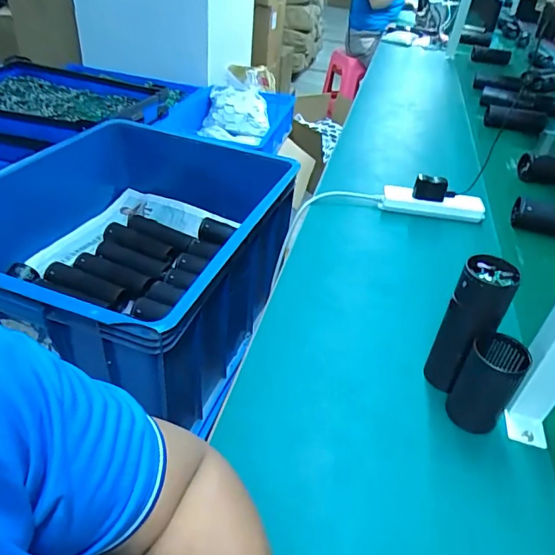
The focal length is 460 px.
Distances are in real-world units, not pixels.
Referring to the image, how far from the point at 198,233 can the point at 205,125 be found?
0.92 m

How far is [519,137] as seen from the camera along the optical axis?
1.33 meters

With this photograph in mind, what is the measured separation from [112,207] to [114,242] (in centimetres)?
17.7

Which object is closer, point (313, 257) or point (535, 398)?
point (535, 398)

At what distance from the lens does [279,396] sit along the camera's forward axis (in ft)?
1.76

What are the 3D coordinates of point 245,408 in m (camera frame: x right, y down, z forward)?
(-0.037, 0.149, 0.525)

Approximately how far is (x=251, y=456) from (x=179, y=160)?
77.9 centimetres

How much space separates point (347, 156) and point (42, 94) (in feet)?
3.44

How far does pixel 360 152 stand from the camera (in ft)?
3.65

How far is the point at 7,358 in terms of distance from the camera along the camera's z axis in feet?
0.74

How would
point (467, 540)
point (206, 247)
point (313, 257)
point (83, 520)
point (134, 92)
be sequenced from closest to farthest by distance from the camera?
point (83, 520)
point (467, 540)
point (313, 257)
point (206, 247)
point (134, 92)

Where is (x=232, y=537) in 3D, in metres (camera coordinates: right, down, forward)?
(-0.030, 0.173, 0.309)

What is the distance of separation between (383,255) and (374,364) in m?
0.24

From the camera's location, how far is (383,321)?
0.63 meters

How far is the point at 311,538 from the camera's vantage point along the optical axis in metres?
0.41

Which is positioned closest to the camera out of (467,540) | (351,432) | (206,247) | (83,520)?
(83,520)

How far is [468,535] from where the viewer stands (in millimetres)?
405

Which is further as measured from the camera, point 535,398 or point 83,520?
point 535,398

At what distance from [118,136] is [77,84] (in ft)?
2.29

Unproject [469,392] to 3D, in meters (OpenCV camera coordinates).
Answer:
(0.205, 0.123, 0.495)

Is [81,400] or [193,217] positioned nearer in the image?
[81,400]

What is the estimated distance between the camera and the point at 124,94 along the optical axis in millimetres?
1577

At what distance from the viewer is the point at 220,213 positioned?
1096 mm
